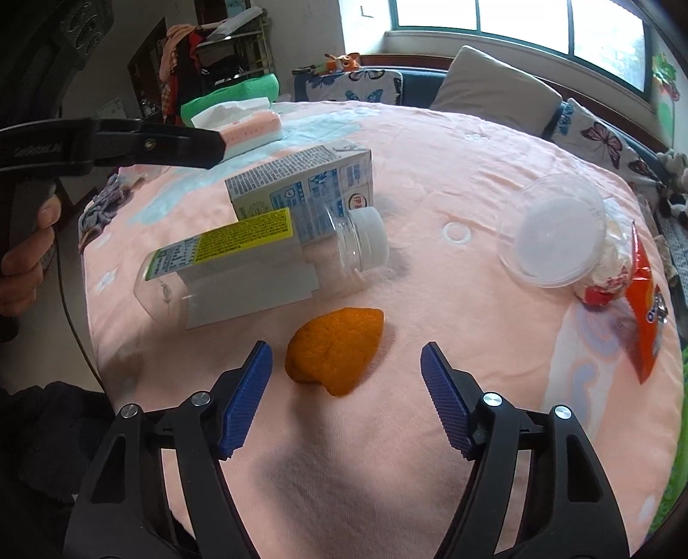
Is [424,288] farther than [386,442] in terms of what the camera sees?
Yes

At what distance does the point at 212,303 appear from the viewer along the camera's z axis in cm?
17.5

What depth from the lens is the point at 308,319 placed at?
0.162 meters

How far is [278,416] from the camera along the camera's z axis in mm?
122

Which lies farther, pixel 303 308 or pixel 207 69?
pixel 207 69

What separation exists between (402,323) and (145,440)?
141 millimetres

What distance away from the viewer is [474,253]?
18.5cm

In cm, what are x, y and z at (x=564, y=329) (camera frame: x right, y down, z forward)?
(14.9, 3.5, 13.3)

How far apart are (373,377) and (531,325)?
10.8cm

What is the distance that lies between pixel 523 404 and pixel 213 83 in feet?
6.206

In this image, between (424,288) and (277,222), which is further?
(424,288)

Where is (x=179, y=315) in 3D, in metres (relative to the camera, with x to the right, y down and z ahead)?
(-0.128, 0.029, 0.173)

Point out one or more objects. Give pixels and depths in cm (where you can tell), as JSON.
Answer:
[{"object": "orange peel", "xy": [338, 349], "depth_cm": 12.4}, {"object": "clear plastic lid", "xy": [555, 241]}, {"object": "orange snack wrapper", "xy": [645, 313]}]

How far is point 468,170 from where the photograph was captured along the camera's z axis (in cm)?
27.3

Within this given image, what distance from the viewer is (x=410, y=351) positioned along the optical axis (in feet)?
0.460

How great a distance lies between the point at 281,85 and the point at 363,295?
6.682 feet

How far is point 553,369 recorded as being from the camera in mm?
117

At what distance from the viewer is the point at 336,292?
17.5 centimetres
